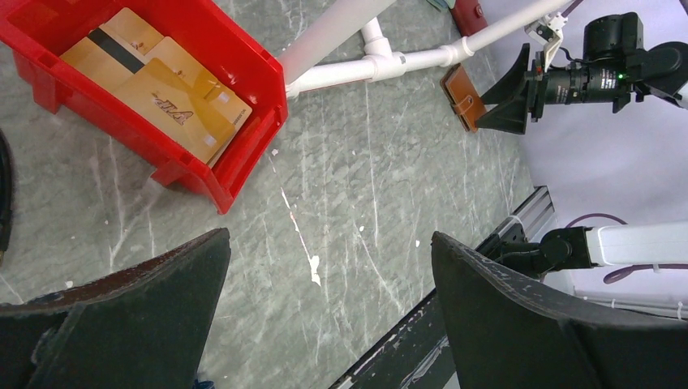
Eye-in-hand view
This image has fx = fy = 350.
Looking at the spot at pixel <532, 232> and the spot at pixel <421, 33>, the camera sits closer to the spot at pixel <421, 33>.
The range from the camera to the spot at pixel <240, 267> is 33.0 centimeters.
The depth of the spot at pixel <215, 74> is 32.1 centimeters.
